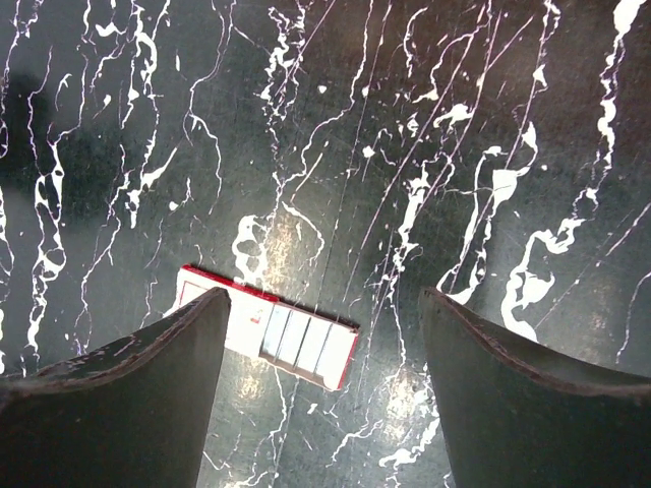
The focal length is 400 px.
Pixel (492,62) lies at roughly 22.3 cm from the camera.
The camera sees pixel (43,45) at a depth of 28.7 cm.
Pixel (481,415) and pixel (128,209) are 26.5 cm apart.
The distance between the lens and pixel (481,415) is 9.1 cm.
